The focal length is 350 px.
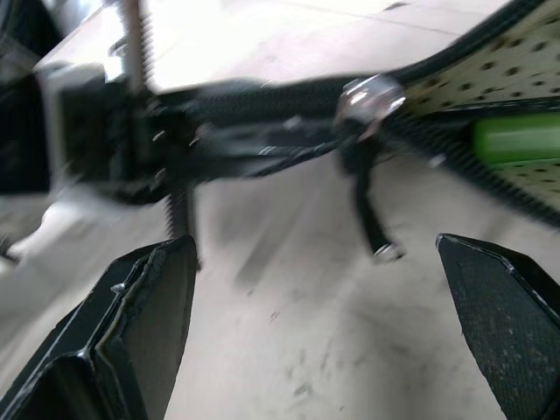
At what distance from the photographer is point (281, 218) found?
0.183 m

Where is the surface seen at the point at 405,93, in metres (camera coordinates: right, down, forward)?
(0.032, -0.030, 0.085)

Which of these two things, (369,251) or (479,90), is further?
(369,251)

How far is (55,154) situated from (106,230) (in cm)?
15.6

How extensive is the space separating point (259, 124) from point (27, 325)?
0.760ft

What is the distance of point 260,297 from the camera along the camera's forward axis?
0.166m

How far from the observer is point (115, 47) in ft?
0.412

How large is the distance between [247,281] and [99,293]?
11.3 centimetres

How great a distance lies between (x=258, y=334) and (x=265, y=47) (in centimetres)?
21.5

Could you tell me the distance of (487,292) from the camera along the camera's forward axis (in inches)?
3.02

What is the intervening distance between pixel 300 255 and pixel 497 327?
0.101 meters

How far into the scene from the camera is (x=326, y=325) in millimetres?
147

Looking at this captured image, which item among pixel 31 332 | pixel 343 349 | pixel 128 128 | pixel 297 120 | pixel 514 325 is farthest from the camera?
pixel 31 332

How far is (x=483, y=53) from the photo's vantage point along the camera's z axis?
0.091m

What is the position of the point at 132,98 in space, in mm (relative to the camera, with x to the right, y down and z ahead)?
(-46, -37, 111)

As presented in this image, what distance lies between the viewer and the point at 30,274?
0.252 m

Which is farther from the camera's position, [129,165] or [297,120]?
[129,165]

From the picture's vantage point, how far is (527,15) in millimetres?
82

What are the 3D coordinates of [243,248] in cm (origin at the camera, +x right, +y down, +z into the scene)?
(-1.7, 1.9, 18.3)

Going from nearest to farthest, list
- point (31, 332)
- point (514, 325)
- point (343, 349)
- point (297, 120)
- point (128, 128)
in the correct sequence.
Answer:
1. point (514, 325)
2. point (297, 120)
3. point (128, 128)
4. point (343, 349)
5. point (31, 332)

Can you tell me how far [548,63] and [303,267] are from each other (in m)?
0.116

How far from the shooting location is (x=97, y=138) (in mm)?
105

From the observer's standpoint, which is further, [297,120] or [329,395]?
[329,395]
